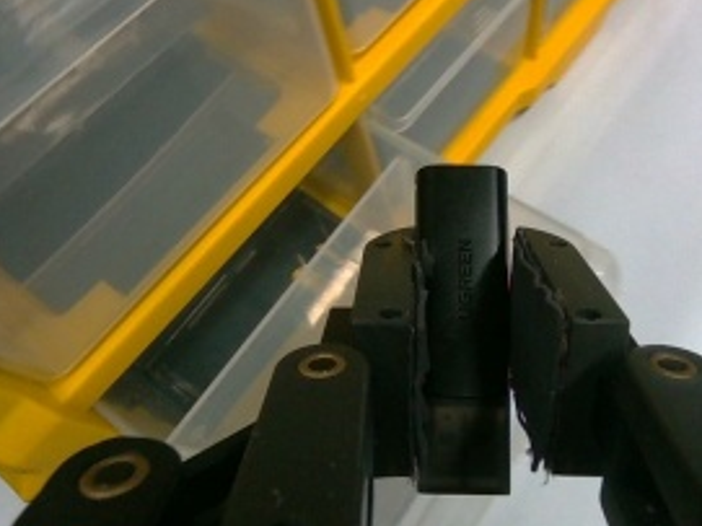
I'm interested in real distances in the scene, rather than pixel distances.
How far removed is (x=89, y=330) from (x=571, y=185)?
224 millimetres

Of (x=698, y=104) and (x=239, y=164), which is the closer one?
(x=239, y=164)

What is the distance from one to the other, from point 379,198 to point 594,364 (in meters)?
0.118

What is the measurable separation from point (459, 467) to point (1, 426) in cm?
10.2

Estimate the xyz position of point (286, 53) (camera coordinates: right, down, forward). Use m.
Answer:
(-0.016, -0.053, 0.145)

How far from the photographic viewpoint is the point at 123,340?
153mm

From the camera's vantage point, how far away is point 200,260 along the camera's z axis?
0.524ft

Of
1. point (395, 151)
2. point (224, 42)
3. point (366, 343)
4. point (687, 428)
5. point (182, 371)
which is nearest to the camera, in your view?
point (687, 428)

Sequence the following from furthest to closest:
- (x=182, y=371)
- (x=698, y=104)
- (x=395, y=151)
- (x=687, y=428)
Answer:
(x=698, y=104)
(x=182, y=371)
(x=395, y=151)
(x=687, y=428)

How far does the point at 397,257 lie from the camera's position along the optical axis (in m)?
0.095

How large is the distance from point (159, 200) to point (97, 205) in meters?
0.016

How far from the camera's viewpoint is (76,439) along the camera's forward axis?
0.148 m

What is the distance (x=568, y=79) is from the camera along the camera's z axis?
0.302 m

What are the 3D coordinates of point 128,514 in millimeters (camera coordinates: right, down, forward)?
(-21, 24, 57)

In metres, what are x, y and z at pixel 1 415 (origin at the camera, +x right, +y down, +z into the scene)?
(-0.074, 0.033, 0.129)

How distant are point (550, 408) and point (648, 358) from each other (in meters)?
0.015

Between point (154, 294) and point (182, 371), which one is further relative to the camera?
point (182, 371)

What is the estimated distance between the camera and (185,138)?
0.135m

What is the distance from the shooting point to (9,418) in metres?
0.130

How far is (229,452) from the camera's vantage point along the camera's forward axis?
0.232 feet

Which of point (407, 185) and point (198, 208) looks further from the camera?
point (407, 185)

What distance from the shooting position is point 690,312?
0.778 ft

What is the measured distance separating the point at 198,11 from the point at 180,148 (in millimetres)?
31
